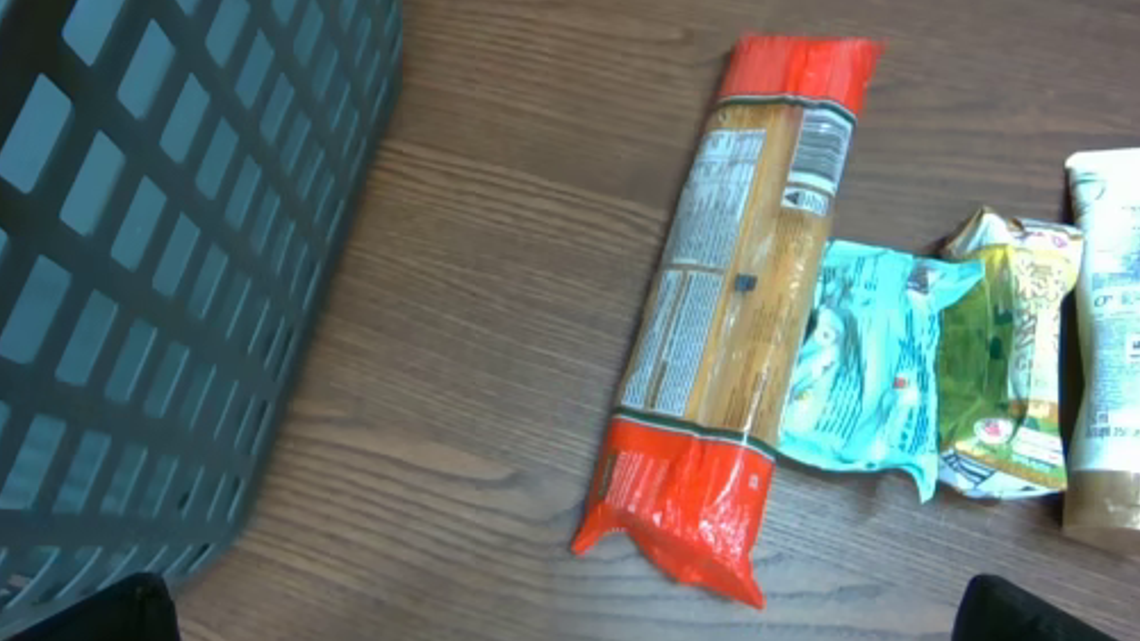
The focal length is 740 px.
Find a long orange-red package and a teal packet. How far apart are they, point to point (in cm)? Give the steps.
Long orange-red package: at (681, 471), depth ~ 32.5 cm
Teal packet: at (858, 414), depth ~ 34.2 cm
Offset in the image plane ~ 8.8 cm
Depth offset = 34.2 - 32.5 = 1.7 cm
Distance = sqrt(offset in the image plane**2 + depth offset**2) = sqrt(8.8**2 + 1.7**2) = 9.0 cm
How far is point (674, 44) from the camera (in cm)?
44.4
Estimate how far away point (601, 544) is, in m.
0.359
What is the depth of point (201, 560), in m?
0.315
